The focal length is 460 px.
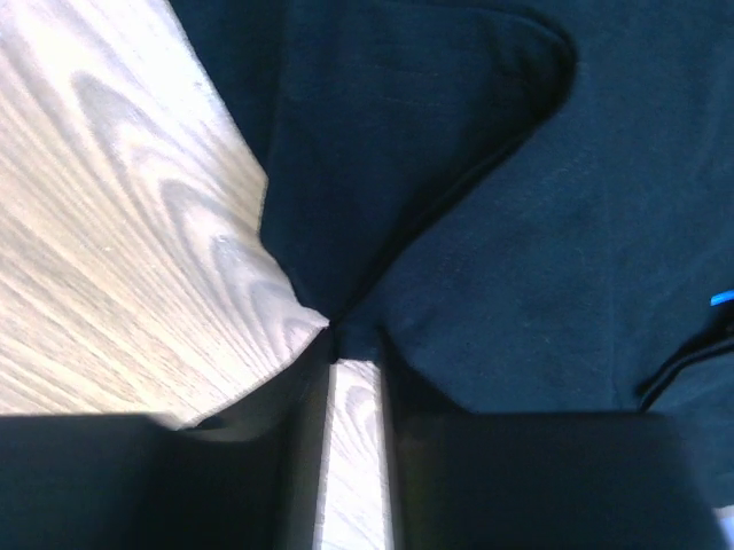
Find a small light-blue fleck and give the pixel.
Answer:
(720,300)

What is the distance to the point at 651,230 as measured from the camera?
0.14m

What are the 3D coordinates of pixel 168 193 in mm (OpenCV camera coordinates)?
(-54, -23, 121)

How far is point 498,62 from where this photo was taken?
106 mm

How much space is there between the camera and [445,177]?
0.12 meters

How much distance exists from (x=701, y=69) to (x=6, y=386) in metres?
0.24

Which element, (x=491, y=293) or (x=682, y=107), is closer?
(x=682, y=107)

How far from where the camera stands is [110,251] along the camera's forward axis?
131 mm

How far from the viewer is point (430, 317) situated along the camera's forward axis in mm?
152

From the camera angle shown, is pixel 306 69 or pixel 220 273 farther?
pixel 220 273

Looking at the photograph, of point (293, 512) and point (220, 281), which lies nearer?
point (293, 512)

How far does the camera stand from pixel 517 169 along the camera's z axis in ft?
0.40

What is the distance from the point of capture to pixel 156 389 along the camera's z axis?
0.572ft

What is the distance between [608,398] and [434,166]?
0.13 metres

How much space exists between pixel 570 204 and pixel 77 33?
0.419ft

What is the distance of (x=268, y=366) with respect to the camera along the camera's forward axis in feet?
0.57

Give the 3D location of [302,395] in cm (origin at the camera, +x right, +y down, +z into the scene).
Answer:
(-1.3, 2.3, 9.0)

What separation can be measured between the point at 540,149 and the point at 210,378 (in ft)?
0.46
